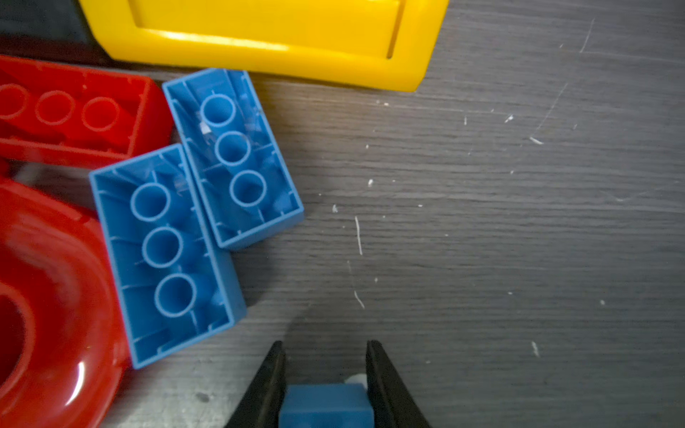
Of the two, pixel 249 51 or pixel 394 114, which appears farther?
pixel 394 114

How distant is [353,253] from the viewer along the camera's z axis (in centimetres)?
10.9

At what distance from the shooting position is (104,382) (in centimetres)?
7.8

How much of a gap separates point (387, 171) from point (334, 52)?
54 millimetres

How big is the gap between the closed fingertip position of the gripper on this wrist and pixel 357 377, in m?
0.019

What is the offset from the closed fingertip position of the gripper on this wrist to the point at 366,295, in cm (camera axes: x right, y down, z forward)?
(1.8, -1.7, 1.2)

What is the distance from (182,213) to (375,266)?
0.267ft

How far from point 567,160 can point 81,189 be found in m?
0.237

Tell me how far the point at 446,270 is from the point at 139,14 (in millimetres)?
148

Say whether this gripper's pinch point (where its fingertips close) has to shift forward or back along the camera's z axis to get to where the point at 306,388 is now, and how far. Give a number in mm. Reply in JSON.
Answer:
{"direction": "back", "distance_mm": 19}

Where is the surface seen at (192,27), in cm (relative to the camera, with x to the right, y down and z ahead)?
(-4.6, -6.0, 8.2)

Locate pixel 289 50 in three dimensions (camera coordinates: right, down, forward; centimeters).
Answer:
(-1.4, -5.6, 8.7)

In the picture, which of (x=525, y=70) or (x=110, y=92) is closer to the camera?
(x=110, y=92)

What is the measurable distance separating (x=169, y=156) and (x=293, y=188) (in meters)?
0.046

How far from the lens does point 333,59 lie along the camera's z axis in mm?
89

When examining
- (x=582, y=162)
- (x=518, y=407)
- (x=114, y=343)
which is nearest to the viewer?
(x=114, y=343)

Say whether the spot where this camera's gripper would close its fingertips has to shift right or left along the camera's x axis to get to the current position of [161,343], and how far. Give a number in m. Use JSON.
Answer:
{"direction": "left", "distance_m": 0.055}

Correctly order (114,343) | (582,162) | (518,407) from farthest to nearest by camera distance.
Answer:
1. (582,162)
2. (518,407)
3. (114,343)

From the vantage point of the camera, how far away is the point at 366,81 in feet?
0.313

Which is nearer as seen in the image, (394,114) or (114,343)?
(114,343)

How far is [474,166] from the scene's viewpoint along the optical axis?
0.404 feet

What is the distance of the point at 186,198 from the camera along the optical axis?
0.309 ft

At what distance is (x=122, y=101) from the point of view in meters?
0.097

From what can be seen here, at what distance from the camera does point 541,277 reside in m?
0.115

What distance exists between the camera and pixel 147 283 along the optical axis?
0.274ft

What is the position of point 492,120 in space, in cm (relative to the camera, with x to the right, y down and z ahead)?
(8.9, -4.8, 12.9)

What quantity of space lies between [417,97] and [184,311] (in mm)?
138
